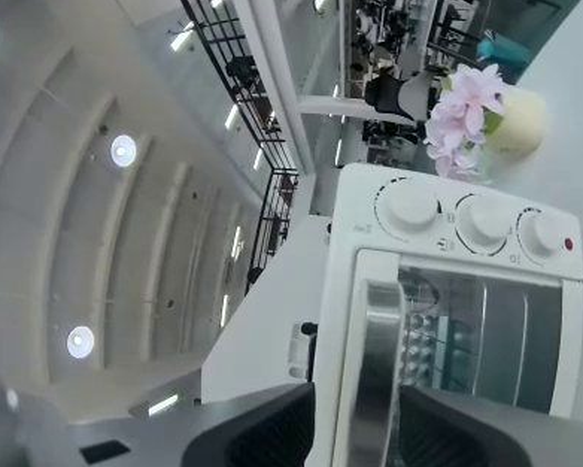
distant one of pixel (281, 320), pixel (358, 408) ... pixel (281, 320)
point-to-point distance pixel (407, 99)–pixel (287, 178) (meters) ... 5.5
depth reading for pixel (182, 291) (meters) ... 7.1
pixel (407, 99) vs pixel (312, 127) closest ... pixel (407, 99)
range to pixel (287, 178) (meters) ... 7.2
Euclidean distance pixel (445, 272) to pixel (281, 320) (meters) ... 4.1
